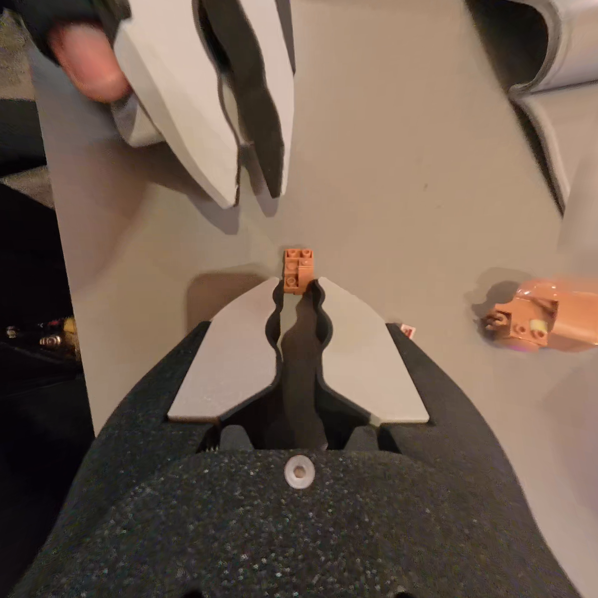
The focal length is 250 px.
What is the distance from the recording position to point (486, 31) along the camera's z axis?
0.189 m

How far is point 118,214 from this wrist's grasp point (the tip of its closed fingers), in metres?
0.115

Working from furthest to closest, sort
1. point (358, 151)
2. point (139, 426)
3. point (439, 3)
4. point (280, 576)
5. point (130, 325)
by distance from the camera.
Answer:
point (439, 3) → point (358, 151) → point (130, 325) → point (139, 426) → point (280, 576)

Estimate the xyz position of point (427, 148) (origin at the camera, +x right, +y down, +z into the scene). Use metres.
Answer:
(0.087, -0.102, 0.170)

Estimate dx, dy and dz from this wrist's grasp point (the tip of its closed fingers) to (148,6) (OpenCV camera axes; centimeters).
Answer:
(-4.4, -7.6, -7.0)

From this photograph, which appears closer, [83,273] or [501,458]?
[501,458]

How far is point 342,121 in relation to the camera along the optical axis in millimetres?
170

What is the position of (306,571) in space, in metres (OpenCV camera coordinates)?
(0.001, 0.042, 0.038)

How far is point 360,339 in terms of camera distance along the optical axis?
88 mm

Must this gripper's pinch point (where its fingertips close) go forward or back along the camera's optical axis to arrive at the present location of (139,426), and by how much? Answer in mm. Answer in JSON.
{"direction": "back", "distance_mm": 84}

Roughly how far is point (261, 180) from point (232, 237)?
0.138ft

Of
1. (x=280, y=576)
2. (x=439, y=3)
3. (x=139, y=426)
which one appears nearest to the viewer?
(x=280, y=576)

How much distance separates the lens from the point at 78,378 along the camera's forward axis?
0.491 ft

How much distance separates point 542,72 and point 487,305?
15.2 cm

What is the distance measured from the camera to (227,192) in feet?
0.334

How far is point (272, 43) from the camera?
0.359 ft

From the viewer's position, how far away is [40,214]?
0.165 m

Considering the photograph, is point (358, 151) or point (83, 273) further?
point (358, 151)

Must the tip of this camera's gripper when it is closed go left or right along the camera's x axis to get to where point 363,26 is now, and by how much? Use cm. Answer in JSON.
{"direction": "right", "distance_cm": 4.7}

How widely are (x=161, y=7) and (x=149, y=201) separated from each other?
0.095 m

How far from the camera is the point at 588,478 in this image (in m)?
0.138

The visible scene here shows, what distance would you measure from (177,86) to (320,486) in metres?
0.118

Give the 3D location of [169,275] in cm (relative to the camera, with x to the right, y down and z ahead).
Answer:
(-7.5, -1.4, 14.6)

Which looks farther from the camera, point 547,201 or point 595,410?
point 547,201

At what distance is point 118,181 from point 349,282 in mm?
154

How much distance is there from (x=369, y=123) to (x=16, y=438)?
264mm

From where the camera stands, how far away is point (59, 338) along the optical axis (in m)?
0.146
